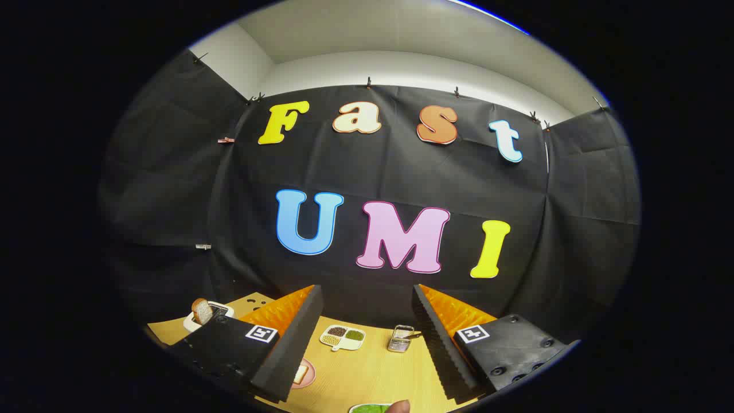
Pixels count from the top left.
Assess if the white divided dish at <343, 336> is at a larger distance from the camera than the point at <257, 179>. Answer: No.
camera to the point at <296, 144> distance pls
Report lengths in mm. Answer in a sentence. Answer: The depth of the point at <296, 144> is 811 millimetres.
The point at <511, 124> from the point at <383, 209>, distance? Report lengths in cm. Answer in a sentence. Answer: The point at <511, 124> and the point at <383, 209> are 83.1 centimetres apart.
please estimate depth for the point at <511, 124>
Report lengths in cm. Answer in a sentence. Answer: Relative to the camera, the point at <511, 124> sits at a depth of 64.3 centimetres.
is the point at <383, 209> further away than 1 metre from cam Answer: No.
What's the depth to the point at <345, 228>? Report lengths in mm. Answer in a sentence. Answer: The point at <345, 228> has a depth from the camera of 751 millimetres.
